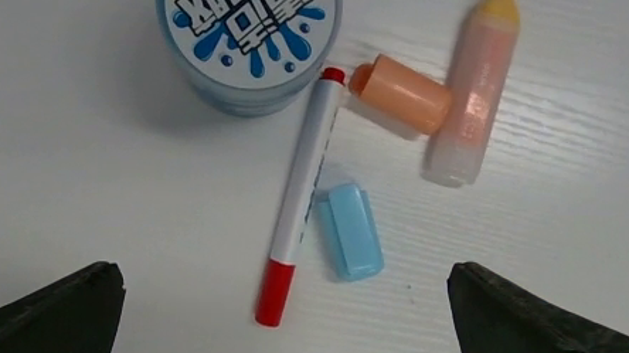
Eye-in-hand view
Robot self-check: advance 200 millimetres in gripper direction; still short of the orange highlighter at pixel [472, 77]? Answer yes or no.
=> no
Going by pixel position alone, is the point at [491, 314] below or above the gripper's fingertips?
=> The point at [491, 314] appears below the gripper's fingertips in the photo.
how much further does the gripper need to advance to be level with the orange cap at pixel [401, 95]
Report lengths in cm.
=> 11.3 centimetres more.
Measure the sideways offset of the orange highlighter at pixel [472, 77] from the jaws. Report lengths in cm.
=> Maybe 8.3 centimetres to the right.
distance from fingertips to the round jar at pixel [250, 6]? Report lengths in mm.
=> 91 millimetres away.
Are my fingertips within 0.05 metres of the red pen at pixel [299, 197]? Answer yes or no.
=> no
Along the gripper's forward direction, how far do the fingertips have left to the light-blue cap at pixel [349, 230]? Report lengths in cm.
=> The light-blue cap at pixel [349, 230] is 6.9 centimetres ahead.
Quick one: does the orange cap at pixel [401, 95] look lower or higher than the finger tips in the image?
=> In the image, the orange cap at pixel [401, 95] appears higher than the finger tips.
